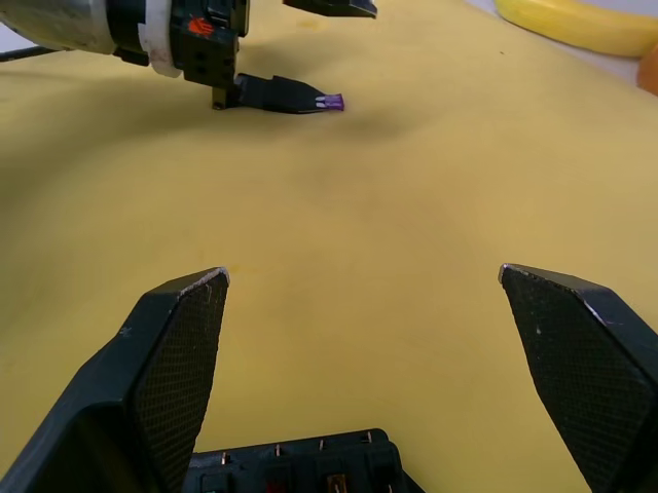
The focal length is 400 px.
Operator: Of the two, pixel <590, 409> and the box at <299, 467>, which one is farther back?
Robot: The box at <299, 467>.
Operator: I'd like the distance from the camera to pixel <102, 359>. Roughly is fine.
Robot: Approximately 6 cm.
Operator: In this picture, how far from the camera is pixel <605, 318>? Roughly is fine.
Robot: Approximately 7 cm.
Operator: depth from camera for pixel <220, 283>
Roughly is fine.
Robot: Approximately 10 cm.
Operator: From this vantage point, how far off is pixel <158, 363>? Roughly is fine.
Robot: Approximately 6 cm.
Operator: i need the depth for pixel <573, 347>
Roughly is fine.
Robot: Approximately 7 cm.
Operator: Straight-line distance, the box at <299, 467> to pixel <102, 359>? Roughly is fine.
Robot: Approximately 9 cm.
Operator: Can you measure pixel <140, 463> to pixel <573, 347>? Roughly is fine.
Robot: Approximately 8 cm.
